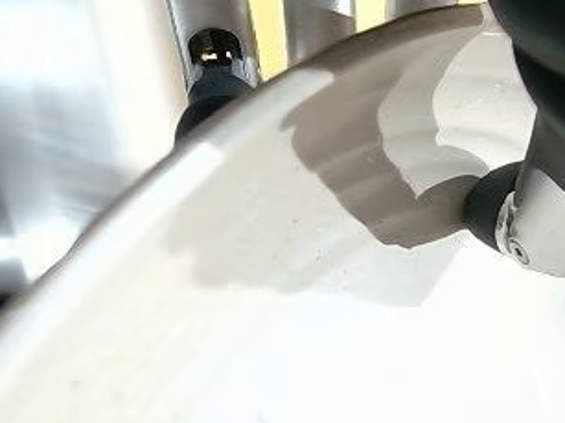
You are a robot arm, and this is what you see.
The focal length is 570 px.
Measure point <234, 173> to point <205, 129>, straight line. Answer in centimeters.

0.8 cm.

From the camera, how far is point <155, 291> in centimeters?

8.3 cm.

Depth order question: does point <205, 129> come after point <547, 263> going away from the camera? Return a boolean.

False

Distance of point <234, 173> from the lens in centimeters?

8.4 cm.

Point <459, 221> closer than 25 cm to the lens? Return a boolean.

True

